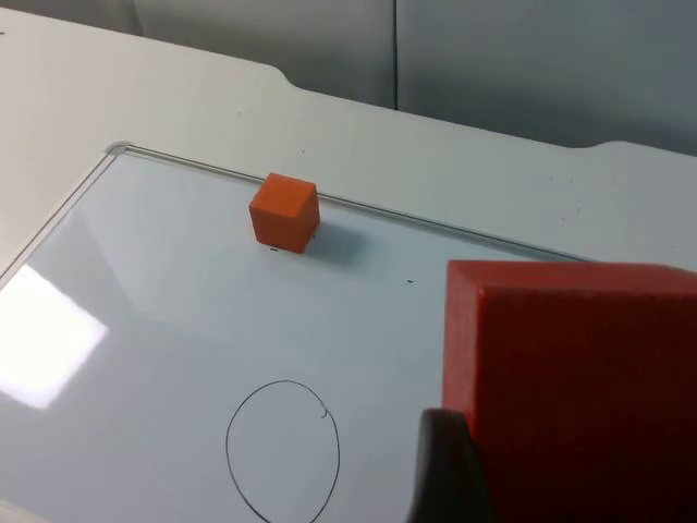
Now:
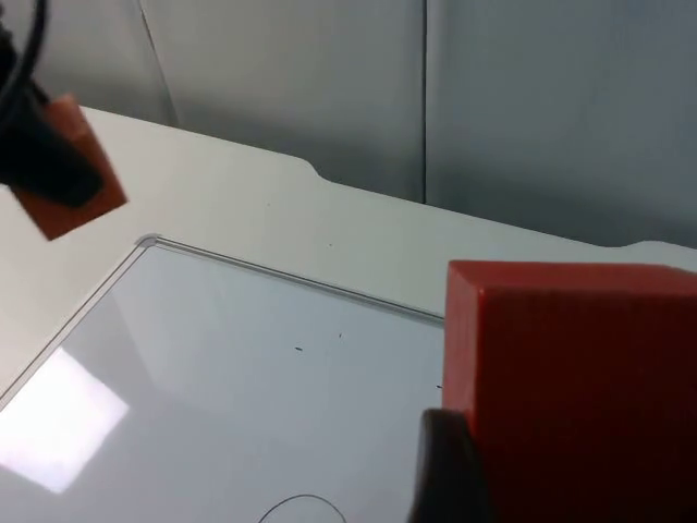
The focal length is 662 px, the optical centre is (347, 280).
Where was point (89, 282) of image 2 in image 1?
[61, 193]
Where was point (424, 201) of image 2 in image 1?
[396, 105]
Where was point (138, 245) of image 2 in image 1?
[108, 153]
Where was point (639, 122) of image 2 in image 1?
[610, 17]
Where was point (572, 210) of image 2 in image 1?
[544, 113]
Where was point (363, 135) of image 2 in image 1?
[334, 40]
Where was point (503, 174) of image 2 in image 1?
[476, 77]
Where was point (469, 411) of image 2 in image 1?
on the gripper
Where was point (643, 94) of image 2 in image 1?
out of view
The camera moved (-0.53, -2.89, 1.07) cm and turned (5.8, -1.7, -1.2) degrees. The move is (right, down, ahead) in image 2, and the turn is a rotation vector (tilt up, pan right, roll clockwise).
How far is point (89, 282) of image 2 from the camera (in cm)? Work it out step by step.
In image 1: (61, 193)
Lens distortion: small
With the camera's turn undone = (61, 193) rotated by (-5.8, 1.7, 1.2) degrees = (87, 256)
Disparity in y = 256 − 282 = -26 px
Pixels from centre = 256 − 280 = -24 px
Depth = (focal length × move down − pixels from centre × move ahead) / disparity = (662 × (-2.89) − (-24) × 1.07) / (-26) = (-1913.18 − (-25.68)) / (-26) = -1887.5 / (-26) = 72.6 cm
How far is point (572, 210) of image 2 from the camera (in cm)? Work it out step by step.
In image 1: (544, 113)
Lens distortion: small
With the camera's turn undone = (544, 113) rotated by (-5.8, 1.7, 1.2) degrees = (564, 186)
Disparity in y = 186 − 210 = -24 px
Pixels from centre = 186 − 280 = -94 px
Depth = (focal length × move down − pixels from centre × move ahead) / disparity = (662 × (-2.89) − (-94) × 1.07) / (-24) = (-1913.18 − (-100.58)) / (-24) = -1812.6 / (-24) = 75.5 cm
